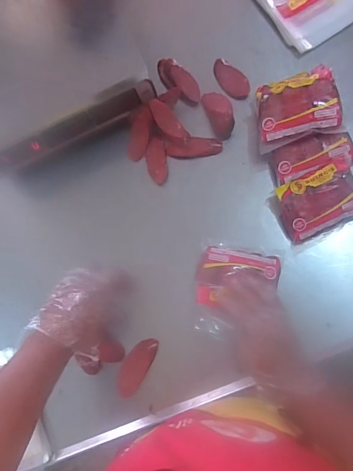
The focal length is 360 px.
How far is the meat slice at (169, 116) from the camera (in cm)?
67.1
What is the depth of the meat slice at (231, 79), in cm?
69.4
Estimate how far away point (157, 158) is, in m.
0.68
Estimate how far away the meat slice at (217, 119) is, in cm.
67.2
